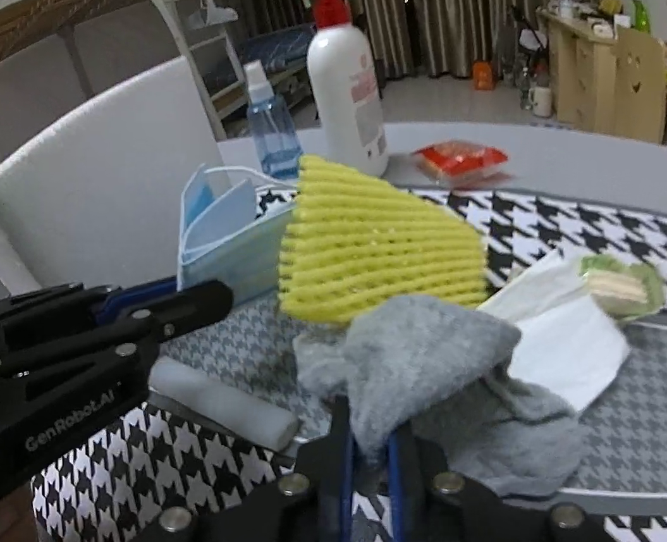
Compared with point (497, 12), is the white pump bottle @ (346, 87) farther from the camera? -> No.
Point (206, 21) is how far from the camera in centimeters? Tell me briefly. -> Looks like 167.8 centimetres.
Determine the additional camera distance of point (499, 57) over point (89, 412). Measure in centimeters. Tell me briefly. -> Just about 260.0 centimetres.
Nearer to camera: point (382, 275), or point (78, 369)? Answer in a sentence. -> Point (78, 369) is closer to the camera.
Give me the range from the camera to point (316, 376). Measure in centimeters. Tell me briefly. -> 12.0 centimetres, roughly.
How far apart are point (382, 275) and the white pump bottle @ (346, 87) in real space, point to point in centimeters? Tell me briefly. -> Around 18.7 centimetres, point to point.
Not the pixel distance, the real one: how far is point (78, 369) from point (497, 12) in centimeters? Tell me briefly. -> About 370.1 centimetres apart.
